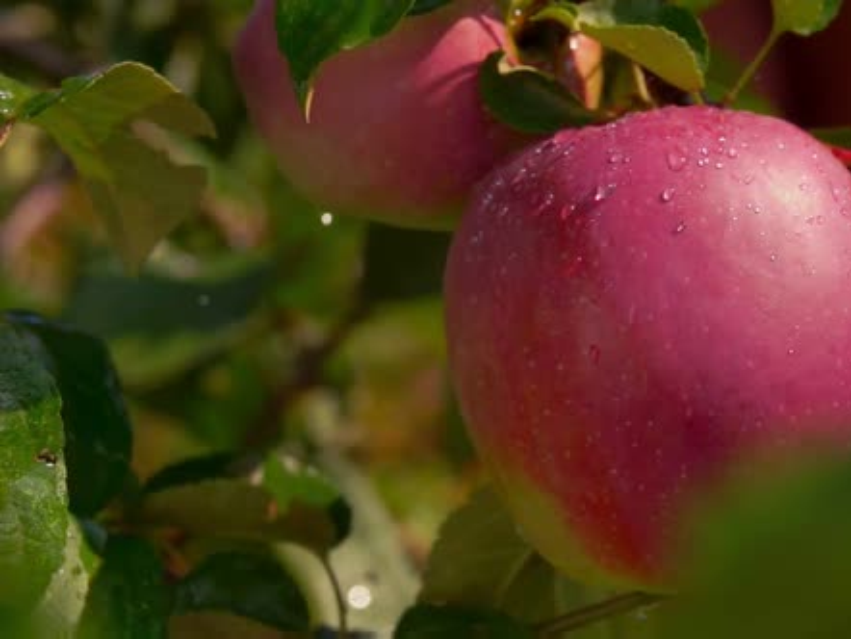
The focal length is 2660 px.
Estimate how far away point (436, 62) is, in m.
0.490
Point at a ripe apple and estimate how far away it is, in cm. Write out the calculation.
Pixel: (661, 324)
Opposite edges: (507, 501), (823, 147)
Size in the image = sqrt((823 - 507)^2 + (501 - 147)^2) = 475 px
Real size ≈ 7.9 cm
Distance from the camera = focal length * real size / size in the image = 2660 * 7.9 / 475 = 44.2 cm
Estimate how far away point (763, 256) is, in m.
0.437
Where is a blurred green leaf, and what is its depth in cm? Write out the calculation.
Pixel: (247, 503)
Opposite edges: (145, 493), (349, 512)
Size in the image = sqrt((349 - 145)^2 + (512 - 493)^2) = 205 px
Real size ≈ 4.2 cm
Distance from the camera = focal length * real size / size in the image = 2660 * 4.2 / 205 = 54.5 cm
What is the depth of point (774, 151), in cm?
45.2
